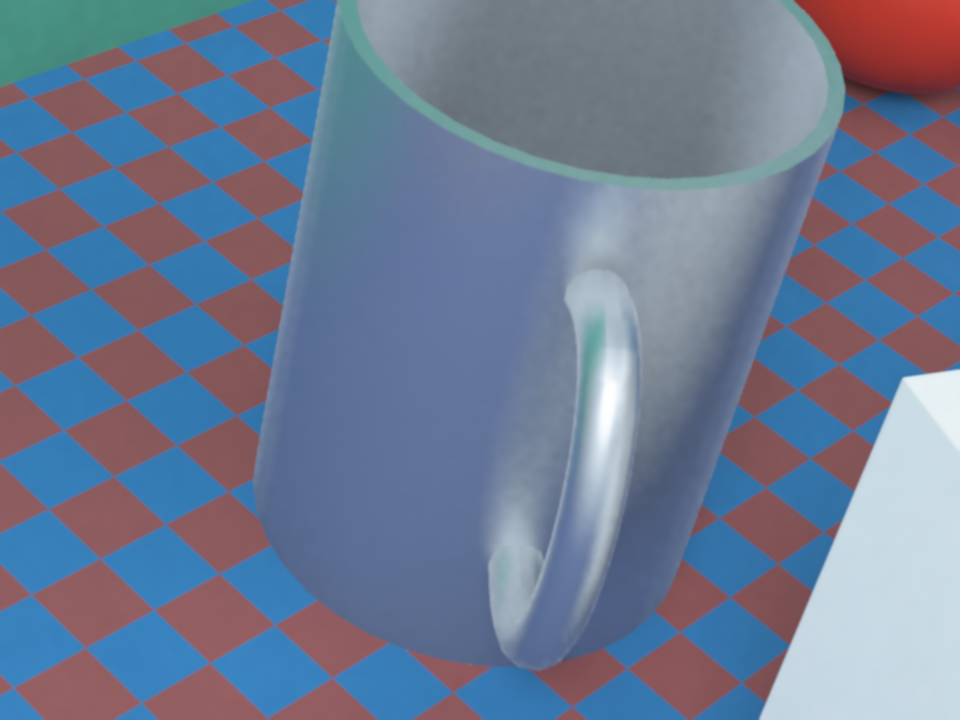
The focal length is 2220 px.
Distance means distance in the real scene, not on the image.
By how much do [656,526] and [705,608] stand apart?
0.126 feet

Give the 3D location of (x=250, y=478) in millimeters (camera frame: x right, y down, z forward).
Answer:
(-46, 24, 440)

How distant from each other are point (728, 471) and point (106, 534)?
133 millimetres

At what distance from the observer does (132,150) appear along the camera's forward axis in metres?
0.515

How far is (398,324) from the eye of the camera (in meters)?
0.372

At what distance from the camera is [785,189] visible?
0.361 m

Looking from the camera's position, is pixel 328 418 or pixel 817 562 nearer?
pixel 328 418

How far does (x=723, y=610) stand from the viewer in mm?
438

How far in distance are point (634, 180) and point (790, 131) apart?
62 mm

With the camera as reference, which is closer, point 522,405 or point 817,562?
point 522,405

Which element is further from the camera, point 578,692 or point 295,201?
point 295,201

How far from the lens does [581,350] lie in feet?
1.123

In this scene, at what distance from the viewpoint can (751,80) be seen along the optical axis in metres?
0.409

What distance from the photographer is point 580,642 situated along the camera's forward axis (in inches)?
16.45

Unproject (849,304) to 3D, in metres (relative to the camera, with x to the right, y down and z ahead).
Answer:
(0.087, -0.013, 0.524)

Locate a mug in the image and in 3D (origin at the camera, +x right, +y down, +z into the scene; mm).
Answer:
(501, 293), at (3, -11, 359)

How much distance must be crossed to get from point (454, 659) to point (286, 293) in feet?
0.246

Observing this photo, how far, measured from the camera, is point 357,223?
370mm
